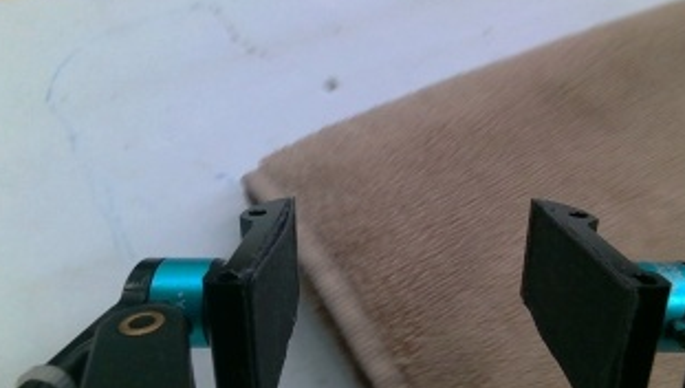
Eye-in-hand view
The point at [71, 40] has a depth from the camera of 18.5cm.
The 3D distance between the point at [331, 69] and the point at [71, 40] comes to 9.8cm.
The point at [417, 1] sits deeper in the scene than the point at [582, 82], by 4.7cm.
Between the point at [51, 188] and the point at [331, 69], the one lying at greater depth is the point at [331, 69].
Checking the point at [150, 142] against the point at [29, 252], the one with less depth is the point at [29, 252].
